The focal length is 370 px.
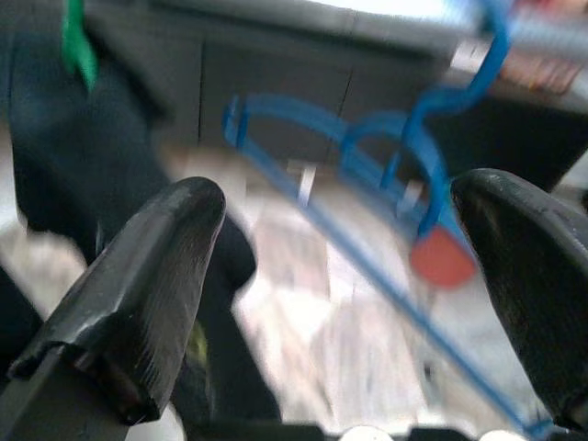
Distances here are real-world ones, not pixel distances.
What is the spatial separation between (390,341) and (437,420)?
0.206m

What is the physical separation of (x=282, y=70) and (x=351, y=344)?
0.712 m

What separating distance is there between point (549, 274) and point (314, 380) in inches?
35.33

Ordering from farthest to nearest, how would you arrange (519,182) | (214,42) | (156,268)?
(214,42)
(519,182)
(156,268)

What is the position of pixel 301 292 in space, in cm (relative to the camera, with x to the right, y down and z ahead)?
(2.0, 21.4, 104.4)

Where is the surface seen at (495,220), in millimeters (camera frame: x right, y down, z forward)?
(45, 1, 83)

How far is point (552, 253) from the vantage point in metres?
0.067

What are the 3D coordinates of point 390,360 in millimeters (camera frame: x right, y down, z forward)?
(248, 371, 955)

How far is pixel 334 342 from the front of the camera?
3.153 feet

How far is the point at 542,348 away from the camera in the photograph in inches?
2.78

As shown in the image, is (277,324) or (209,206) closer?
(209,206)

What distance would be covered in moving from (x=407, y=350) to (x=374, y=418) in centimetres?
21.0

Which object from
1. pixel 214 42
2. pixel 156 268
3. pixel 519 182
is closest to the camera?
pixel 156 268

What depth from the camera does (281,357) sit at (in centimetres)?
90.3

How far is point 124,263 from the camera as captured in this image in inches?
2.45

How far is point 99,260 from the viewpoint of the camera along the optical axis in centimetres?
6.5

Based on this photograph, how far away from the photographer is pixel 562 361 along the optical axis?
6.6 centimetres

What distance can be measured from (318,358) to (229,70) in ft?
2.424

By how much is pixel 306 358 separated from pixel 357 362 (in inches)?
5.21

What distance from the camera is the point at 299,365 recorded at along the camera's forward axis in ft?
2.951

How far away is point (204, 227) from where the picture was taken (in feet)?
0.286

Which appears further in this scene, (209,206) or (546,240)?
(209,206)

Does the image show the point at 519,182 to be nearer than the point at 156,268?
No
